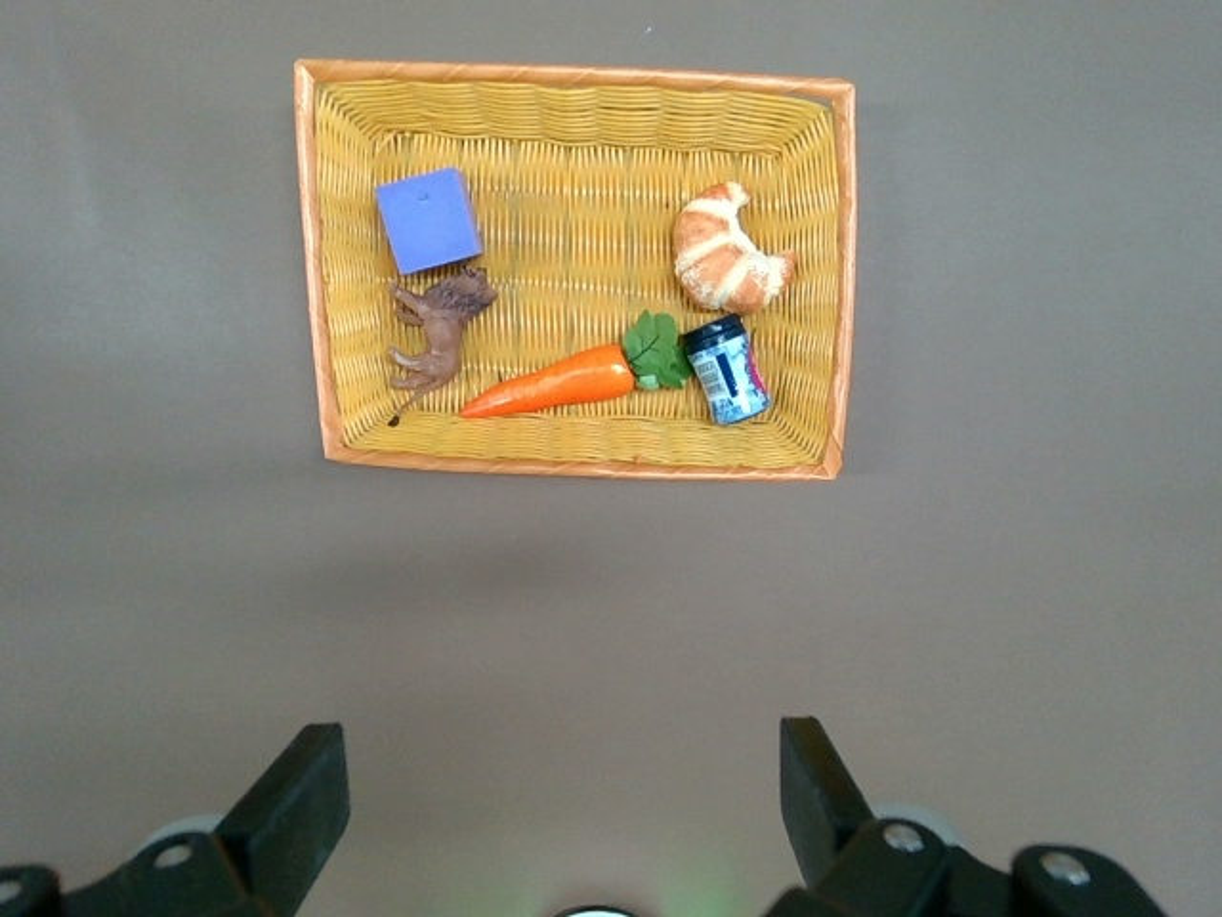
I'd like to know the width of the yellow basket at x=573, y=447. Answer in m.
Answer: 0.394 meters.
